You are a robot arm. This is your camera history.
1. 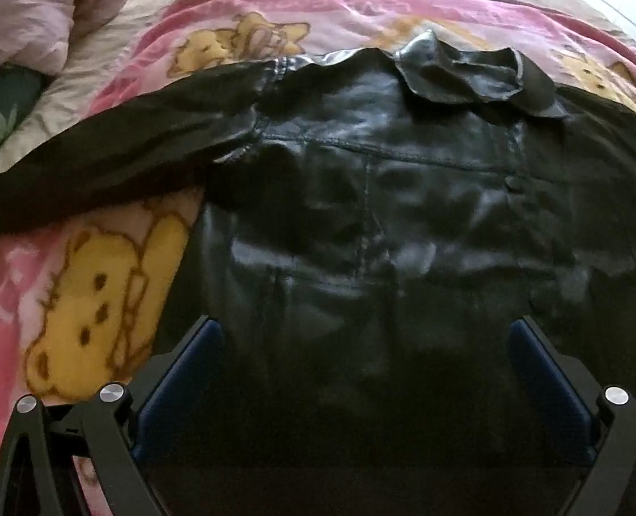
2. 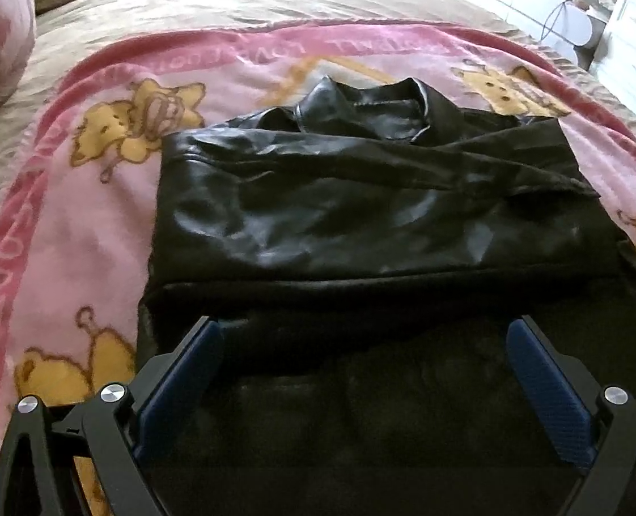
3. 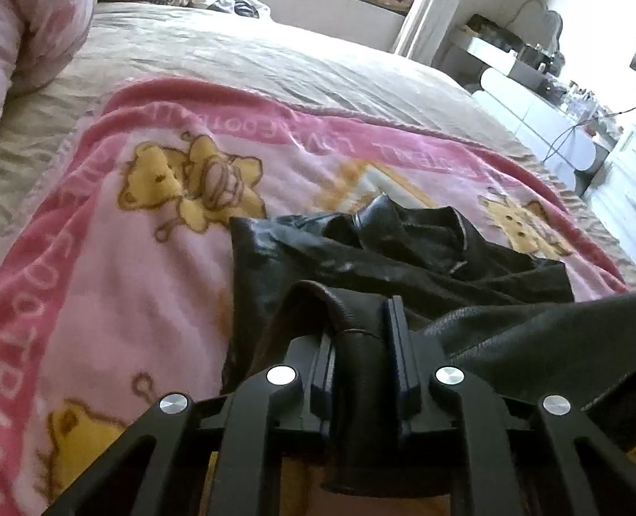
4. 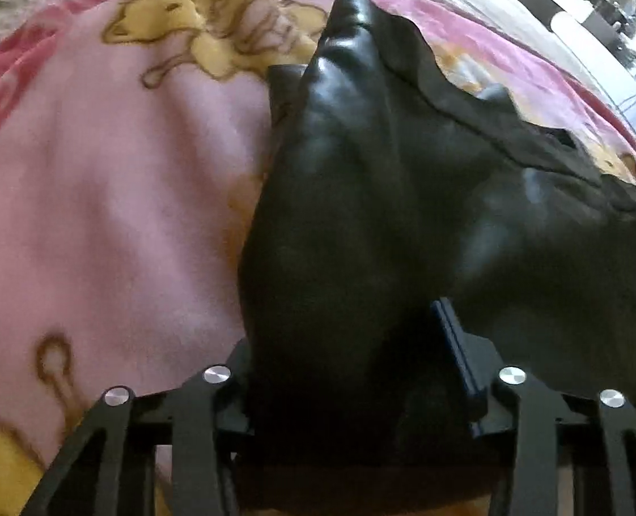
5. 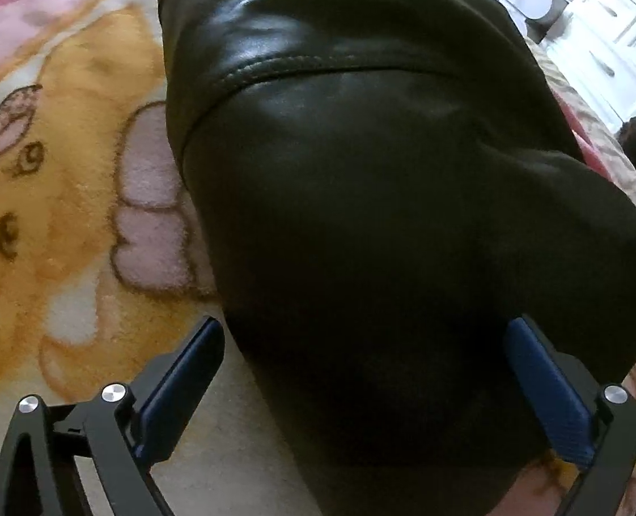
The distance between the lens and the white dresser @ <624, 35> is 66cm.
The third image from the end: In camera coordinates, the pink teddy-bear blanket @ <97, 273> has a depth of 29cm.
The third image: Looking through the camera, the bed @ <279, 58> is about 91cm away.
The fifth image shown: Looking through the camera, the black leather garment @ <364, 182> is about 10cm away.
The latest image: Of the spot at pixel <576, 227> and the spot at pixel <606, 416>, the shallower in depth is the spot at pixel <606, 416>.
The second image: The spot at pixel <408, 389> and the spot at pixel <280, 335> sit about 8cm from each other.
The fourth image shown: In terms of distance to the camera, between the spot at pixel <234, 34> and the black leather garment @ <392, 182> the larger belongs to the spot at pixel <234, 34>.
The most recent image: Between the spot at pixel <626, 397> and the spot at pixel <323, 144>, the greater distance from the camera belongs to the spot at pixel <323, 144>.
